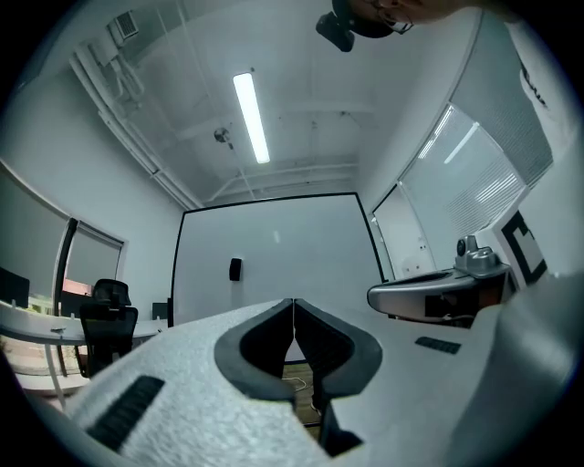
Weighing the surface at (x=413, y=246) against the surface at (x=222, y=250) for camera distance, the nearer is the surface at (x=222, y=250).
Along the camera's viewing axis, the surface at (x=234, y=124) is 1.66 m out.
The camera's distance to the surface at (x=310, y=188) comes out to 2.94 m.
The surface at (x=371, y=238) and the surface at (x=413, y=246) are 1.60 m apart.
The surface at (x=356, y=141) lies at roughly 2.18 m from the camera.
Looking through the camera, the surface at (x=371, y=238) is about 0.72 m away.
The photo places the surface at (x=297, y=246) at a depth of 0.71 m.
